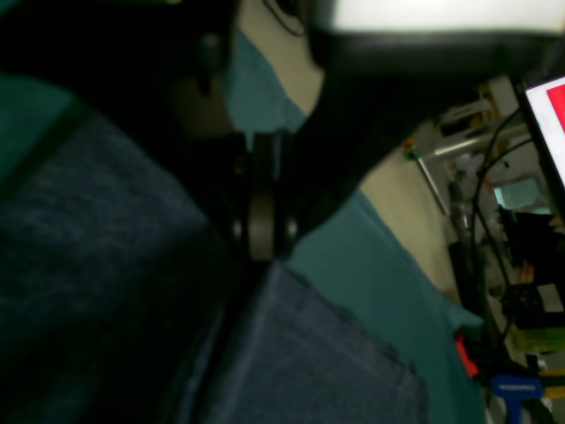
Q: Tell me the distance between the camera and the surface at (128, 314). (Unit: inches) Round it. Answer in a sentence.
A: The estimated depth of the surface at (128, 314) from the camera is 5 inches.
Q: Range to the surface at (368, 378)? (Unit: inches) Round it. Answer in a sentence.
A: Relative to the camera, the surface at (368, 378) sits at a depth of 10 inches.
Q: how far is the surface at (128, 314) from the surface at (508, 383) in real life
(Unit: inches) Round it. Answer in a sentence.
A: In the real scene, the surface at (508, 383) and the surface at (128, 314) are separated by 21 inches, point to point.
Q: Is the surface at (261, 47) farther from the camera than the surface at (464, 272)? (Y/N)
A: N
